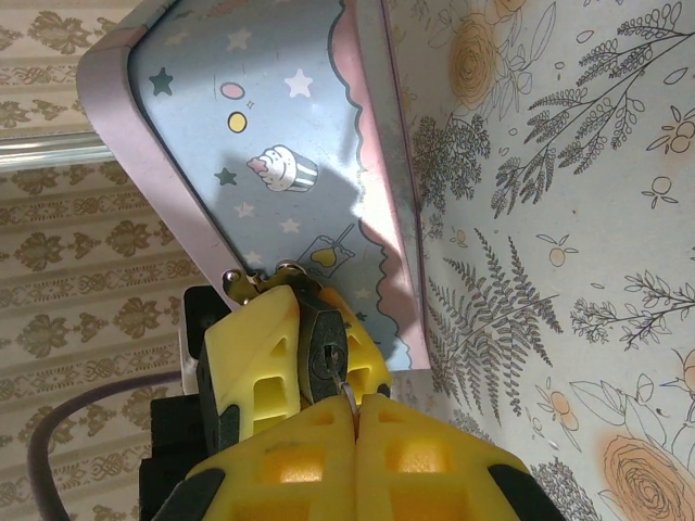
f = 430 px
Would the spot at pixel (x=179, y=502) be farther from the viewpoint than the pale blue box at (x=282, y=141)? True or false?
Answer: False
